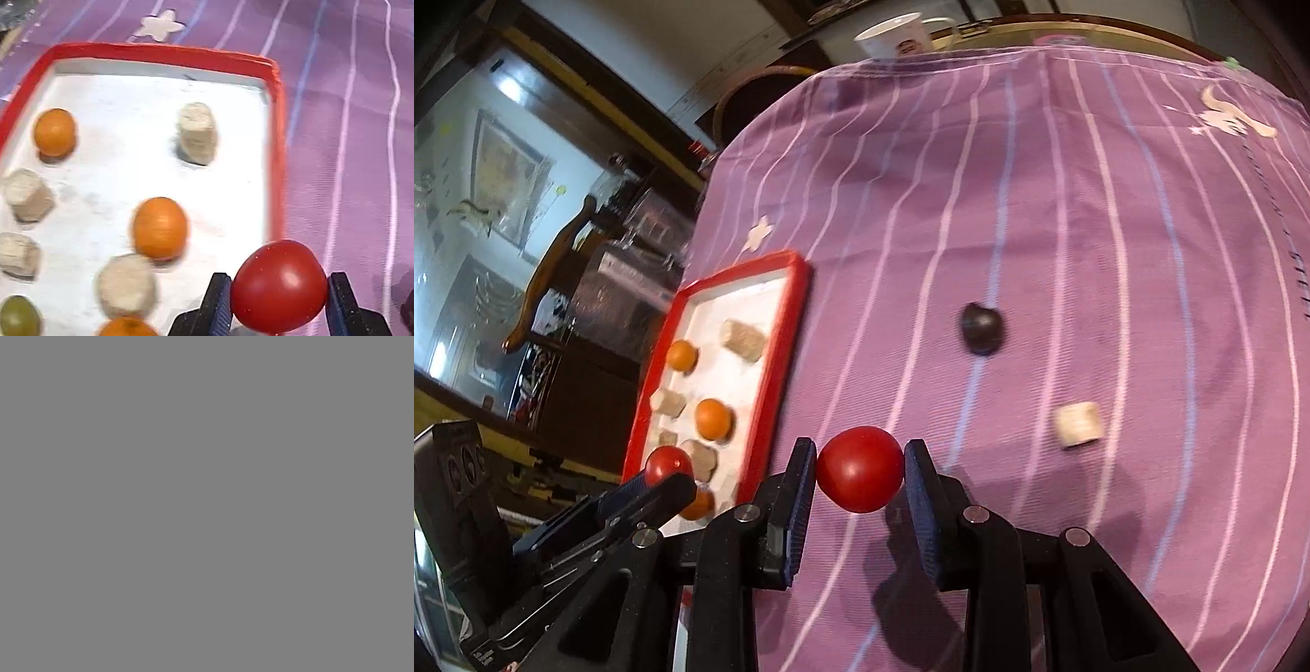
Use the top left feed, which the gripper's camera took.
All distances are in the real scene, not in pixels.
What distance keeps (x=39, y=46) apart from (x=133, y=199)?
22.2cm

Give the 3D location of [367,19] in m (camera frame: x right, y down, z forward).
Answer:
(0.191, -0.190, 0.376)

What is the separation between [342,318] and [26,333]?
167mm

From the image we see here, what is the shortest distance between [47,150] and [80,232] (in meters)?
0.063

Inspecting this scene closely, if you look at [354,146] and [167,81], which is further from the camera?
[167,81]

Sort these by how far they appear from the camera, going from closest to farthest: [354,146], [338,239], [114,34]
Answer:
[338,239] < [354,146] < [114,34]

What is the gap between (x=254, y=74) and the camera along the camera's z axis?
0.907 ft

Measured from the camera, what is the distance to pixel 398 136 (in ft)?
0.867

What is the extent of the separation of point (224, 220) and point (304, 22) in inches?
9.87

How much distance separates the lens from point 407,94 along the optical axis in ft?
0.967

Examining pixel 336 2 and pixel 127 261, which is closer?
pixel 127 261

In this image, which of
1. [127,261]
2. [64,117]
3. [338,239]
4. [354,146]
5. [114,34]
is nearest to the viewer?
[127,261]

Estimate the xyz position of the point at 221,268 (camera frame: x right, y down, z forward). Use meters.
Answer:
(0.008, 0.059, 0.199)

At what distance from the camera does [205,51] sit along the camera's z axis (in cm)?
26.9

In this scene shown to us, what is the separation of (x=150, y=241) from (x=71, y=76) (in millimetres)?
190

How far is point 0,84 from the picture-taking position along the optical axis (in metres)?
0.297

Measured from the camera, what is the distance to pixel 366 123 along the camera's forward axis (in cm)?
27.0

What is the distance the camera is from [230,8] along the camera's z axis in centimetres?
34.8

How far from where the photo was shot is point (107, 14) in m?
0.354

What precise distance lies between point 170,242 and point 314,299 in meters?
0.097

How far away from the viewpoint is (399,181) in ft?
0.783

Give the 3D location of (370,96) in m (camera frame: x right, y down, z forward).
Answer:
(0.145, -0.068, 0.288)

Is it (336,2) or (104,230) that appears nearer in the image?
(104,230)
